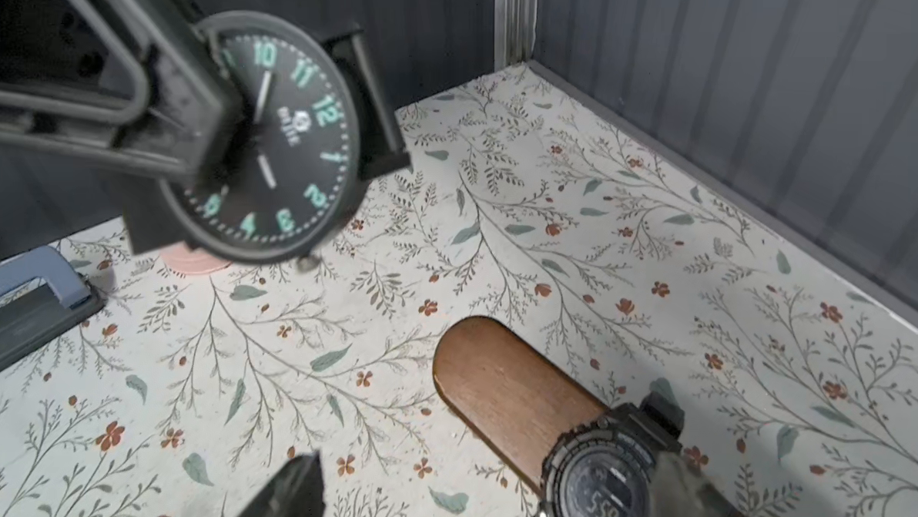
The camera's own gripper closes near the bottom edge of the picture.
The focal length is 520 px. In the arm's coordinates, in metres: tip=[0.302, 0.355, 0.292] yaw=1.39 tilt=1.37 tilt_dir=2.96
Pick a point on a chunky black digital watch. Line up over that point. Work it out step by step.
Chunky black digital watch: at (594, 509)
Where the gripper would land: below the image
Error right in the image ≈ 0.042 m
Error up in the image ≈ 0.044 m
Image right, in the arm's axes = (cos(yaw), sin(yaw)) = (cos(1.39), sin(1.39)) = (0.180, 0.984)
Image up, in the arm's axes = (-sin(yaw), cos(yaw)) = (-0.984, 0.180)
Move = error right × image right + error up × image up = 0.042 × (0.180, 0.984) + 0.044 × (-0.984, 0.180) = (-0.036, 0.049) m
Target = tip + move = (0.302, 0.355) + (-0.036, 0.049) = (0.266, 0.404) m
Distance to move = √((-0.036)² + 0.049²) = 0.061 m
Lined up to begin with (within 0.02 m)? 0.061 ≥ 0.02, so no
